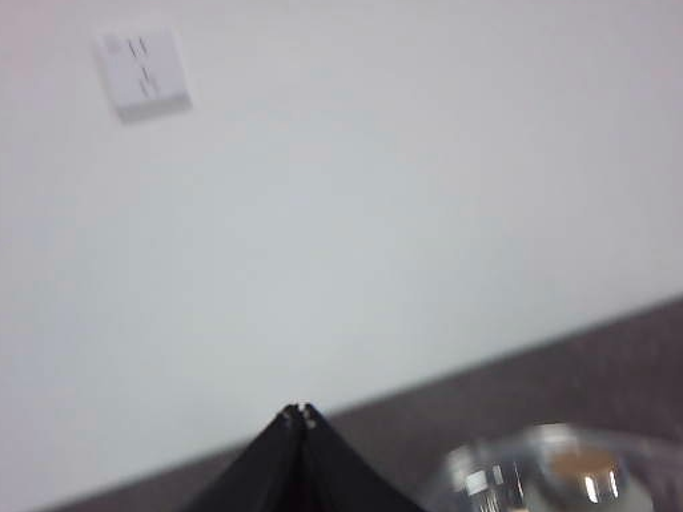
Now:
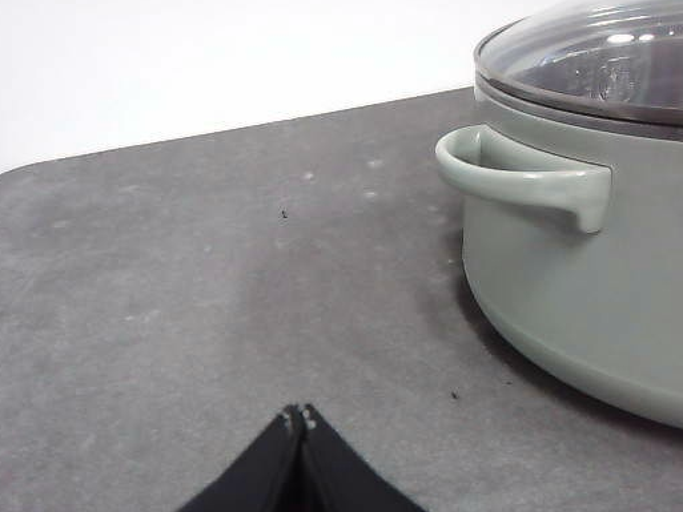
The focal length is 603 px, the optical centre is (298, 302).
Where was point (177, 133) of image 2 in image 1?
[128, 479]
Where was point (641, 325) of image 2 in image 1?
out of view
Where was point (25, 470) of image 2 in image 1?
out of view
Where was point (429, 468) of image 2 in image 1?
out of view
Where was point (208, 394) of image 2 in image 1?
out of view
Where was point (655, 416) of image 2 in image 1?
out of view
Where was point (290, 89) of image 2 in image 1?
[227, 423]
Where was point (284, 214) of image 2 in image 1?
out of view
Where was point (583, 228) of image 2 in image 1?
out of view
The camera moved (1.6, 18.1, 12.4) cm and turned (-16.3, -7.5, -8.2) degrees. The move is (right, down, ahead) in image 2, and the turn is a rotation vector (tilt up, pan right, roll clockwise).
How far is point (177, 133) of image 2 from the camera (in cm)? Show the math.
Same point in image 1: (128, 479)
Lens distortion: small
Corrected for the turn = (128, 479) rotated by (16.3, 7.5, 8.2) degrees = (205, 282)
Shift in y = 282 − 133 = 149 px
Pixels from centre = 282 − 302 = -20 px
Depth = (focal length × move down − pixels from centre × move ahead) ÷ shift = (603 × 18.1 − (-20) × 12.4) ÷ 149 = (10914.3 − (-248)) ÷ 149 = 11162.3 ÷ 149 = 74.9 cm
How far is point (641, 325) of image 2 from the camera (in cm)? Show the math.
Same point in image 1: out of view, so can't triangulate
Depth by eye ≈ 22.8 cm
